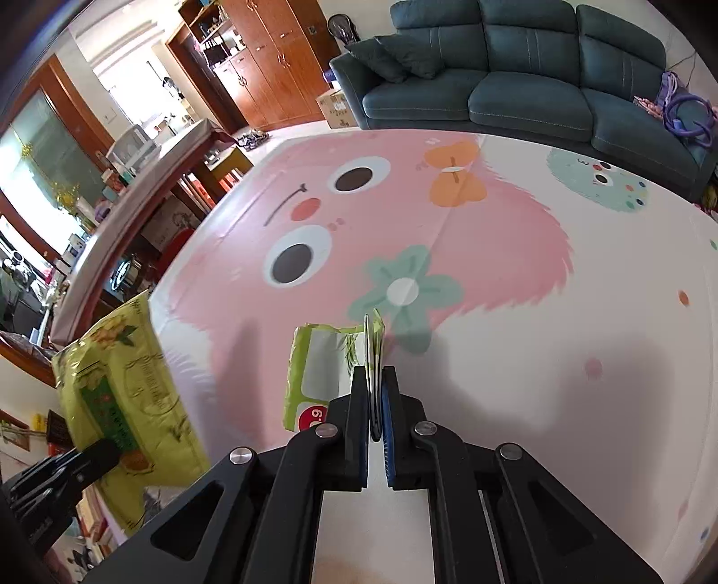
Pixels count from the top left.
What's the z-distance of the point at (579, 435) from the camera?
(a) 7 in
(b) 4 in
b

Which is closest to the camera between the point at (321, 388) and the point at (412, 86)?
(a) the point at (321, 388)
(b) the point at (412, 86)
a

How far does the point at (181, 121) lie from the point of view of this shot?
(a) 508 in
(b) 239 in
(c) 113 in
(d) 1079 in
c

